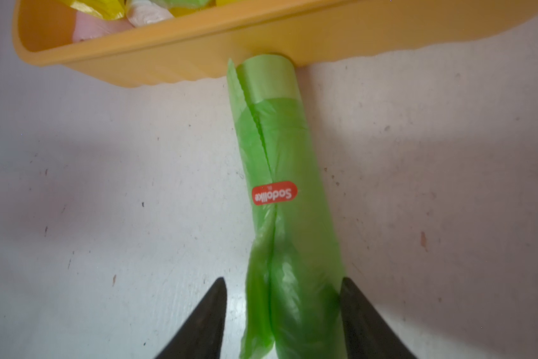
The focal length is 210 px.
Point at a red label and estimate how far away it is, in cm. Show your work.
Position in the image: (280, 191)
Endpoints: (252, 196), (297, 189)
Size in pixels = √((297 − 252)² + (196 − 189)²) = 46 px
Physical size ≈ 2.4 cm
Depth = focal length × physical size ÷ size in pixels = 210 × 2.4 ÷ 46 = 11.0 cm
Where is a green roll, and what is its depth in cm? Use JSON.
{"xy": [295, 268], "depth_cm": 10.1}
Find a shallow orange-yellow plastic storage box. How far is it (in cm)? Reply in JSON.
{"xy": [320, 20], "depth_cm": 9.2}
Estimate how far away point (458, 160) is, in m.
0.12
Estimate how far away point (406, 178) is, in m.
0.12
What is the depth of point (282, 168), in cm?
11.2
